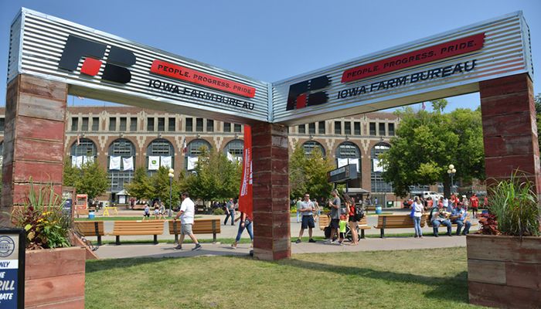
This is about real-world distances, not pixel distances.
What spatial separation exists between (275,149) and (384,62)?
11.7 ft

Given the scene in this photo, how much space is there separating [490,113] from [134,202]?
177 ft

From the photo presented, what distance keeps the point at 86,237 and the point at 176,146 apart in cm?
4417

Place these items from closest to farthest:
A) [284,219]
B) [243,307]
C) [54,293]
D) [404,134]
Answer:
[54,293] → [243,307] → [284,219] → [404,134]

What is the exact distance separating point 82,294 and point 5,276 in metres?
1.19

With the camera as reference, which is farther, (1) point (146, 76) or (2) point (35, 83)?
(1) point (146, 76)

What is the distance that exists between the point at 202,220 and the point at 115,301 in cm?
821

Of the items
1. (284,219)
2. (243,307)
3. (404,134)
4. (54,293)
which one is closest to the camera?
(54,293)

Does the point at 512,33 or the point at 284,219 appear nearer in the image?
the point at 512,33

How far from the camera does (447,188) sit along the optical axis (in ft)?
140

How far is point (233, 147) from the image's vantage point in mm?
59062

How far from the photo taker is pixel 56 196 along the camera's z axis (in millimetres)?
5660

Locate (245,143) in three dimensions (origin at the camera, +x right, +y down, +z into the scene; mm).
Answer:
(-716, -319, 10766)

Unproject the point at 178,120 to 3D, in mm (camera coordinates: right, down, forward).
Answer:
(-14351, -5268, 59219)

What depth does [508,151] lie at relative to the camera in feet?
20.3

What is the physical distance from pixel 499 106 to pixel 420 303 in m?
3.52

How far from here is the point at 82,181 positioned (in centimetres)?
4647

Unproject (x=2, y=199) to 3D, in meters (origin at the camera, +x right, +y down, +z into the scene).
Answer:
(-4.18, 0.71, 5.89)

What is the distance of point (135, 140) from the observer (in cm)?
5912

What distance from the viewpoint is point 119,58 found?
737 cm

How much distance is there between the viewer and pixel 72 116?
58.6 meters

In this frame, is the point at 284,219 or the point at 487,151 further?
the point at 284,219

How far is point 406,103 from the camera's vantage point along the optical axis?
27.2 feet
